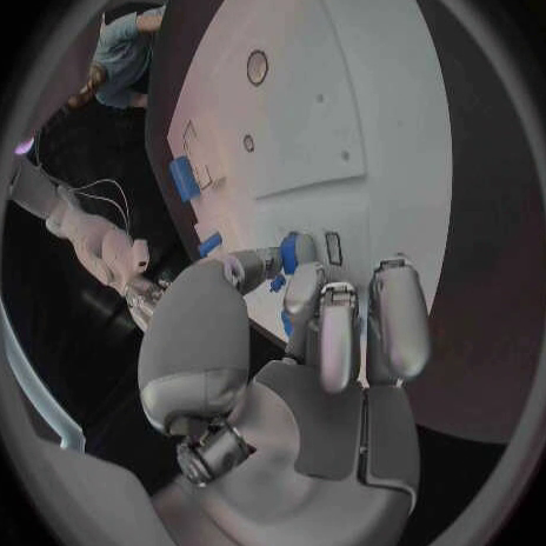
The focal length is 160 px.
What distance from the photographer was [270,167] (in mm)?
118

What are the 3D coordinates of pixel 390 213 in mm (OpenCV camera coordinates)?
(72, -29, 80)

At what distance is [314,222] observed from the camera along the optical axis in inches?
4.65

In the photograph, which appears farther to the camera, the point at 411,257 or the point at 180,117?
the point at 180,117

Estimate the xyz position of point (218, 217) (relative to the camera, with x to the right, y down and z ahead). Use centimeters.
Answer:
(-8.4, -6.9, 23.1)

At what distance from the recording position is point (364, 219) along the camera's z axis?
0.296ft

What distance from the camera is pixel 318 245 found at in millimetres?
125

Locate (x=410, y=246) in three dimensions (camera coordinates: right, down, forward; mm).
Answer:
(88, -13, 79)

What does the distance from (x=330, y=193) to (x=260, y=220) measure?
84mm

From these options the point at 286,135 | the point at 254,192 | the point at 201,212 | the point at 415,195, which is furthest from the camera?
the point at 201,212

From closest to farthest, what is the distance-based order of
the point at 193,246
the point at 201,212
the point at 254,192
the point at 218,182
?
the point at 254,192
the point at 218,182
the point at 201,212
the point at 193,246

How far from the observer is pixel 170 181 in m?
0.338

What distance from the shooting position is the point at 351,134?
6.8cm

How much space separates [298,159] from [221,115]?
9.4 centimetres

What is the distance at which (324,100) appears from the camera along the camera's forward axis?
0.219 feet

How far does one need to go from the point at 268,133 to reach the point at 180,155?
21.8 centimetres

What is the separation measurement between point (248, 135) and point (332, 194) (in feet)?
0.261

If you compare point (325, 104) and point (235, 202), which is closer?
point (325, 104)

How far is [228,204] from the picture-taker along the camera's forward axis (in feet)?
0.643

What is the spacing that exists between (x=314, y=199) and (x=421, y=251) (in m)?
0.081

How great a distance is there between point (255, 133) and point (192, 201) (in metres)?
0.230

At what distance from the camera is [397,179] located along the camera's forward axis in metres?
0.067

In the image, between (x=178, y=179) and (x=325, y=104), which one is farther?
(x=178, y=179)
